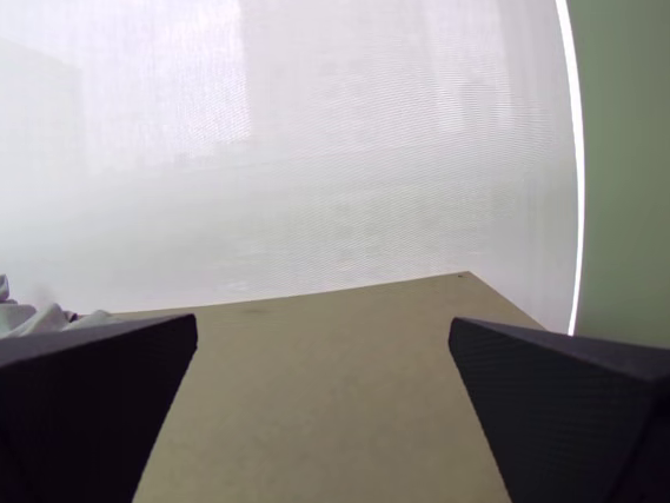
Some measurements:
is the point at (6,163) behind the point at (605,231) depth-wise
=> No.
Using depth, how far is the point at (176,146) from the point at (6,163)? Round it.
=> Around 0.32 m.
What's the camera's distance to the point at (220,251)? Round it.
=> Around 0.57 m.
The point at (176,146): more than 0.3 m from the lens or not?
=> Yes.
